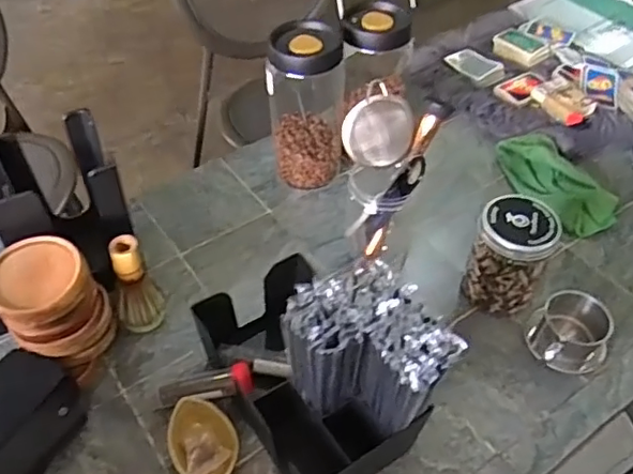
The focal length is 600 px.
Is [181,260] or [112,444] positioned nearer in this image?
[112,444]

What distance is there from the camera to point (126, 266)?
2.216 feet

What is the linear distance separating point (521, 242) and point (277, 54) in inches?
15.52

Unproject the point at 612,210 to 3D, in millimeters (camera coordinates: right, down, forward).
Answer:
(430, -39, 896)

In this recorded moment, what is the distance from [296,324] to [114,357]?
0.340 m

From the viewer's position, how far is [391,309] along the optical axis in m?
0.517

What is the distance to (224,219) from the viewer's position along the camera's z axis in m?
0.920

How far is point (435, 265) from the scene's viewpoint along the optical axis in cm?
93.8

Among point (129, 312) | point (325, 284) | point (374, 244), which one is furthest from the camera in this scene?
point (374, 244)

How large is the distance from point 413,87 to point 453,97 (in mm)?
90

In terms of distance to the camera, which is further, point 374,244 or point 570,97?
point 570,97

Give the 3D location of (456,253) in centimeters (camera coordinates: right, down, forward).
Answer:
(21.3, 2.4, 92.8)

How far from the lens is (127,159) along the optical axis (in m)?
2.389

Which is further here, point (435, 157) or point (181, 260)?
point (435, 157)

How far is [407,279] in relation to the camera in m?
0.939

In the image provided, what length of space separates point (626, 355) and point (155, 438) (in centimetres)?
56.9

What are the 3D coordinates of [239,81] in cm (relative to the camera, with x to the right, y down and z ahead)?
(-18.9, -38.1, 147.2)

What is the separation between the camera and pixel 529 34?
1189 millimetres

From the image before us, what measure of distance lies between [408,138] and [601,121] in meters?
0.450

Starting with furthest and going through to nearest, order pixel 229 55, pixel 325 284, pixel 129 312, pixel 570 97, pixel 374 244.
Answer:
pixel 229 55 → pixel 570 97 → pixel 374 244 → pixel 129 312 → pixel 325 284

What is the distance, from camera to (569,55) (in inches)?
43.90

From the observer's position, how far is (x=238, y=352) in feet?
2.293

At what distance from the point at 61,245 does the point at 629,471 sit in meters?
0.909
